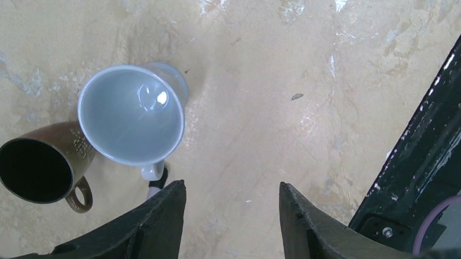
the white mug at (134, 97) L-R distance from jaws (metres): left by 0.108
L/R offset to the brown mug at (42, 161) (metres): left by 0.206
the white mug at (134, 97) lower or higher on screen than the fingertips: higher
